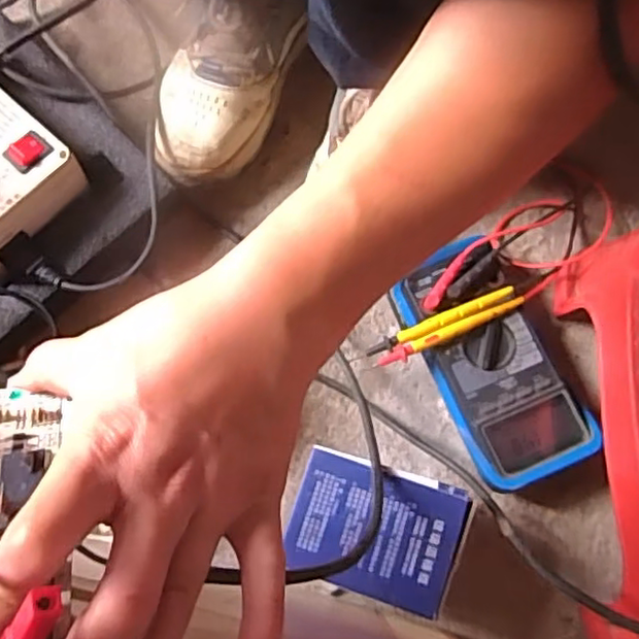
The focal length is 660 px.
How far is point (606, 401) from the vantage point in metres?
0.447

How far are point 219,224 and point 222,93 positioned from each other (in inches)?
4.45

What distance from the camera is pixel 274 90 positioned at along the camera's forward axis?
0.589 meters

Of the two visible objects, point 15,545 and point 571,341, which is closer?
point 15,545

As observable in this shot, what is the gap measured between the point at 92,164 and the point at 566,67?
0.418 meters

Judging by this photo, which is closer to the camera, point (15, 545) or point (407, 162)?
point (15, 545)

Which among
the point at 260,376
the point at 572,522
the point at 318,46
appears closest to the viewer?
the point at 260,376

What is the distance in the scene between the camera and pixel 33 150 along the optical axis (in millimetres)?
512

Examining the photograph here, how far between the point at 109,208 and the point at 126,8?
0.757ft

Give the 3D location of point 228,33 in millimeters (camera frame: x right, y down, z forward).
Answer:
(-74, -231, 532)

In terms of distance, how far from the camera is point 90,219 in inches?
21.49

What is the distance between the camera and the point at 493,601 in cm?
51.0

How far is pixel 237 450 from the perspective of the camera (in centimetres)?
24.3

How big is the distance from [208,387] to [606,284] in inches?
13.88

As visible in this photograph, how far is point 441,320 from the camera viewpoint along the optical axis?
520mm

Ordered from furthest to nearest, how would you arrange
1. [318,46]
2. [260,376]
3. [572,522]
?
[572,522], [318,46], [260,376]

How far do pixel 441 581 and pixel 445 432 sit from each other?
0.458ft

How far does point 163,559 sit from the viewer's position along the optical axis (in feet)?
0.727

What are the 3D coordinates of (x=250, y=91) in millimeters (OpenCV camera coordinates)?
(-58, -193, 557)

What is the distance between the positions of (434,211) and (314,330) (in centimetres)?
6.8

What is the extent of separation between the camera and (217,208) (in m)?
0.602

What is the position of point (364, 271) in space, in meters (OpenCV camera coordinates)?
(0.018, -0.019, 0.257)
